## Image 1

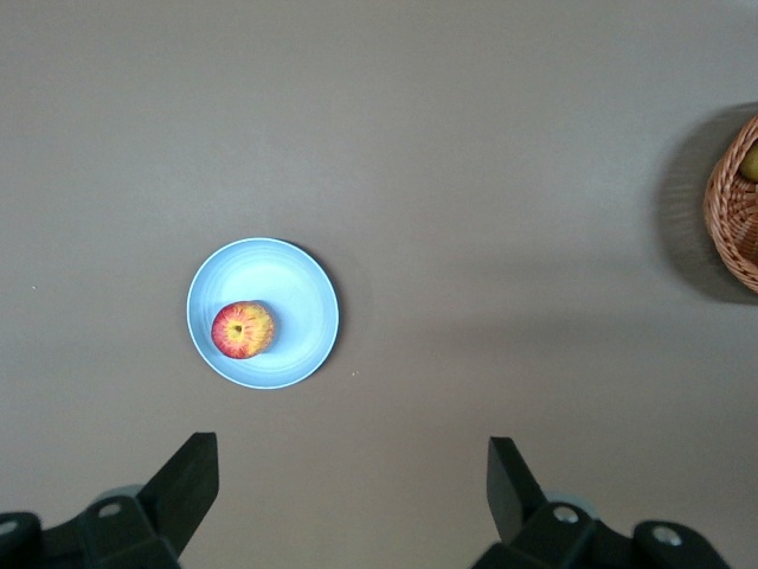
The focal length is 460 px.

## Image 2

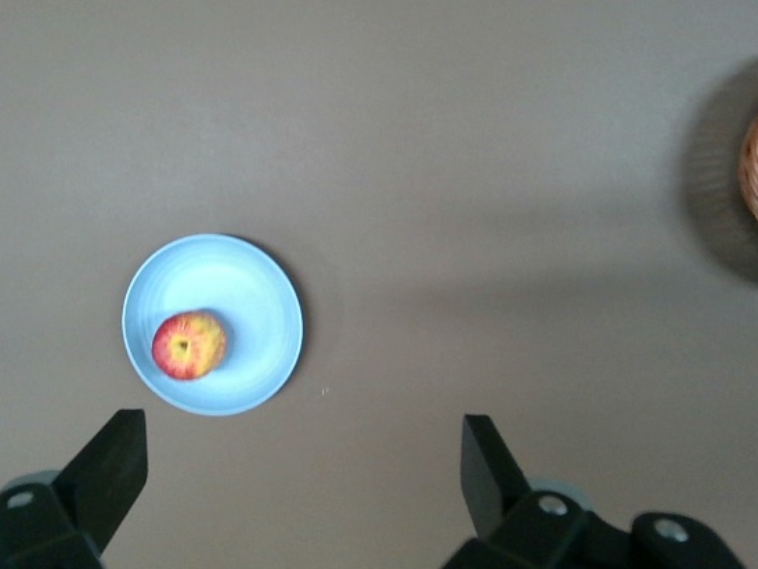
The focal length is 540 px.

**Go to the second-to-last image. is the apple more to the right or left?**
left

